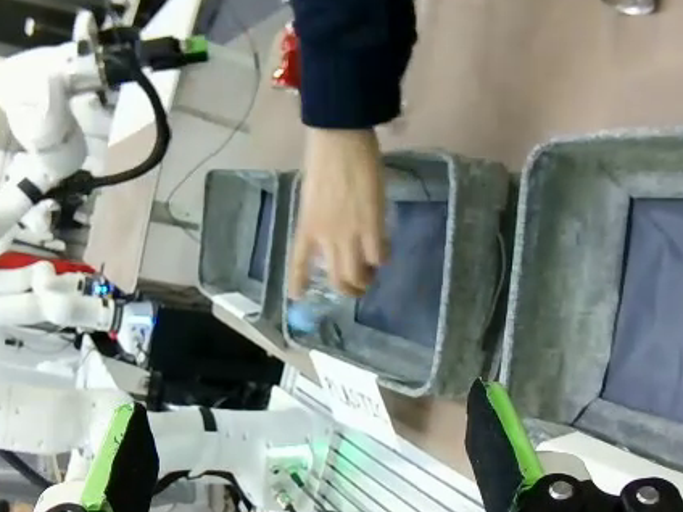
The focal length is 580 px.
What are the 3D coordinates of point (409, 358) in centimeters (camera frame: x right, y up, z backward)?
(7.6, -11.2, -63.9)

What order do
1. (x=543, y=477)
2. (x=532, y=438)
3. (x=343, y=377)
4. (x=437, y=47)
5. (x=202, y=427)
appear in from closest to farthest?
(x=543, y=477) < (x=532, y=438) < (x=343, y=377) < (x=437, y=47) < (x=202, y=427)

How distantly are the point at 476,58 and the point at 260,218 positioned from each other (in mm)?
529

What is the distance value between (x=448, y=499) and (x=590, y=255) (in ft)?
1.442

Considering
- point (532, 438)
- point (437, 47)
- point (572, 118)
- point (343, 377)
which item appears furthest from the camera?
point (437, 47)

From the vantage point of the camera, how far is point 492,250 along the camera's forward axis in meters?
0.516

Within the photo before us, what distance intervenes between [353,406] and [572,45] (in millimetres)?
438

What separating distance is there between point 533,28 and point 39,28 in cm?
565.4

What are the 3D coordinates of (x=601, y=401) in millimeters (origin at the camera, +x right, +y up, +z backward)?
(210, -114, -432)

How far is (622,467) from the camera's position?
339 millimetres

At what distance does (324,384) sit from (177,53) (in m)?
0.537

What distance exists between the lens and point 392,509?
81.9 centimetres

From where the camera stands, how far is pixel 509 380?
426mm

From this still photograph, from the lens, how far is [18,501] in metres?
4.071

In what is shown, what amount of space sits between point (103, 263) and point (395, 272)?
2066 millimetres

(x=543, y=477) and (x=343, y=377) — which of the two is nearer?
(x=543, y=477)

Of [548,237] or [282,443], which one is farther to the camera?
[282,443]

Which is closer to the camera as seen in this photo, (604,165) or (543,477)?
(543,477)

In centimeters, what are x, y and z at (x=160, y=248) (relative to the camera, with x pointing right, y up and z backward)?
(-66.4, 2.9, -209.8)

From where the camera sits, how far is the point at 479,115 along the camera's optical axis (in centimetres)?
62.9

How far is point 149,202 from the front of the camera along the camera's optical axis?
198.3 centimetres

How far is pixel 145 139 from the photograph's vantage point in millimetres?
2064

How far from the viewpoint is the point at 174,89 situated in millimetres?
1979
